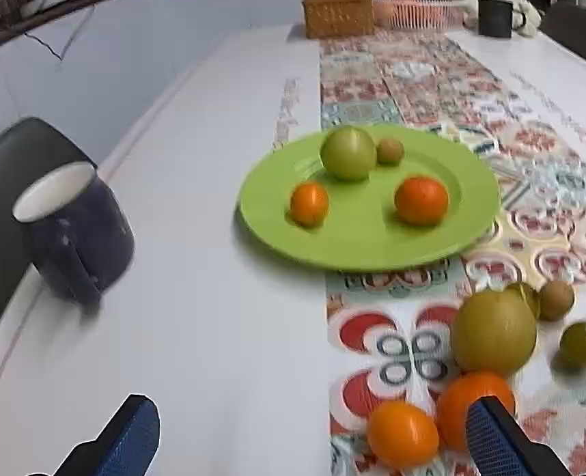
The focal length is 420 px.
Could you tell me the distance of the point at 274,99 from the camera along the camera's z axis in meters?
0.60

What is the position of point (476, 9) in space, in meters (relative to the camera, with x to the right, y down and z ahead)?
(0.450, -0.594, 0.882)

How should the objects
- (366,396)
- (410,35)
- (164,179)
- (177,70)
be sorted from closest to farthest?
1. (366,396)
2. (164,179)
3. (410,35)
4. (177,70)

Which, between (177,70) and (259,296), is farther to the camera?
(177,70)

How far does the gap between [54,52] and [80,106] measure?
0.681 feet

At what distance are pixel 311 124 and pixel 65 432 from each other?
0.42 meters

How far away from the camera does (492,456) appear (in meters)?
0.09

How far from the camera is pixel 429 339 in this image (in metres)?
0.24

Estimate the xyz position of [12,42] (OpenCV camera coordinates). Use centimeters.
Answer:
(-75.2, -54.9, 85.8)

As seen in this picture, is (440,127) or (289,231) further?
(440,127)

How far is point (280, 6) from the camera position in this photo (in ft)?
5.85

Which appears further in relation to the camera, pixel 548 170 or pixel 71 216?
pixel 548 170

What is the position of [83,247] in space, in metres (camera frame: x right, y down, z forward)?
(-0.159, 0.004, 0.292)

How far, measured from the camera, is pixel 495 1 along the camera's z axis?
2.584 feet

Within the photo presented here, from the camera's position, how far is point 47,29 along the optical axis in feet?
3.25

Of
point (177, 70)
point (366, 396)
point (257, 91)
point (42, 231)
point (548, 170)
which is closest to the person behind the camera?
point (366, 396)

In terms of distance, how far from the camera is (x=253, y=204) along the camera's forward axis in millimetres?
347

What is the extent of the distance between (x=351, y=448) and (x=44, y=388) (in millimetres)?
219

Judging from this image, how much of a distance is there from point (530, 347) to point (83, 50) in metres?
1.47

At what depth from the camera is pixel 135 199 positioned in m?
0.43

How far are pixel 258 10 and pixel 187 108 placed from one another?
1.46m

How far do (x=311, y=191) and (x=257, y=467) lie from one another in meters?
0.20

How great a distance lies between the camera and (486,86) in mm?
568
